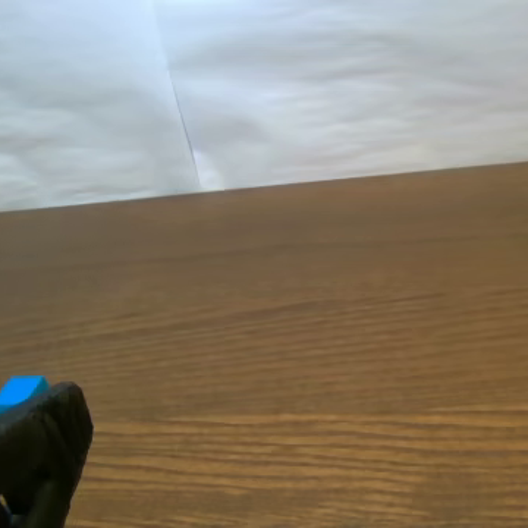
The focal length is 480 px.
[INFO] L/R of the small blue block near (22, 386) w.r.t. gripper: Left
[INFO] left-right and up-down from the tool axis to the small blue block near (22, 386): Left: 0.212 m / down: 0.160 m
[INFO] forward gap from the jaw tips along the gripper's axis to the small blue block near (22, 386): 0.182 m
